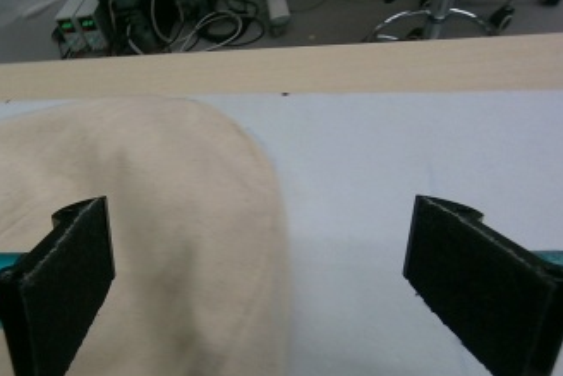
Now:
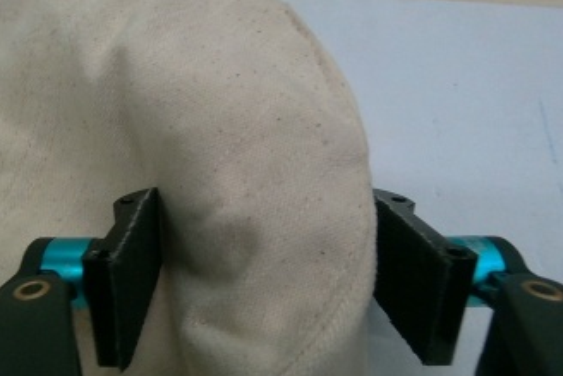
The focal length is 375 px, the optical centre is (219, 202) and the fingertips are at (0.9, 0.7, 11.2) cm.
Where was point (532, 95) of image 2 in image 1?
[424, 158]
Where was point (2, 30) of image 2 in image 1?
[52, 137]
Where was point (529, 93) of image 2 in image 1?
[421, 157]
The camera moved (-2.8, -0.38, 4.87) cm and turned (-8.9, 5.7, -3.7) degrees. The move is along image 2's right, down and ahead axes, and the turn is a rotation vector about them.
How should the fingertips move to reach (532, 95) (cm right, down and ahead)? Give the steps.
In image 1: (424, 158)
Lens distortion: small
Corrected for the turn = (424, 158) rotated by (8.9, -5.7, 3.7) degrees = (387, 113)
Shift in x = 387 − 532 = -145 px
Pixels from centre = 387 − 219 = 168 px
Depth = (focal length × move right − pixels from centre × move ahead) / shift = (375 × (-2.8) − 168 × 4.87) / (-145) = (-1050 − 818.16) / (-145) = -1868.16 / (-145) = 12.9 cm
Right of the camera = (x − centre x) × depth / focal length = (532 − 219) × 12.9 / 375 = 10.8 cm
Down from the camera = (y − centre y) × depth / focal length = (95 − 202) × 12.9 / 375 = -3.7 cm
From the fingertips = (right, down, depth) − fingertips = (10.8, -3.7, 12.9) − (0.9, 0.7, 11.2) = (9.9, -4.4, 1.7) cm
Is that point where the fingertips would close? no
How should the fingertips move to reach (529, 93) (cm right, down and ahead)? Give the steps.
In image 1: (421, 157)
Lens distortion: small
Corrected for the turn = (421, 157) rotated by (8.9, -5.7, 3.7) degrees = (384, 112)
Shift in x = 384 − 529 = -145 px
Pixels from centre = 384 − 219 = 165 px
Depth = (focal length × move right − pixels from centre × move ahead) / shift = (375 × (-2.8) − 165 × 4.87) / (-145) = (-1050 − 803.55) / (-145) = -1853.55 / (-145) = 12.8 cm
Right of the camera = (x − centre x) × depth / focal length = (529 − 219) × 12.8 / 375 = 10.6 cm
Down from the camera = (y − centre y) × depth / focal length = (93 − 202) × 12.8 / 375 = -3.7 cm
From the fingertips = (right, down, depth) − fingertips = (10.6, -3.7, 12.8) − (0.9, 0.7, 11.2) = (9.7, -4.4, 1.6) cm
Is that point where the fingertips would close? no
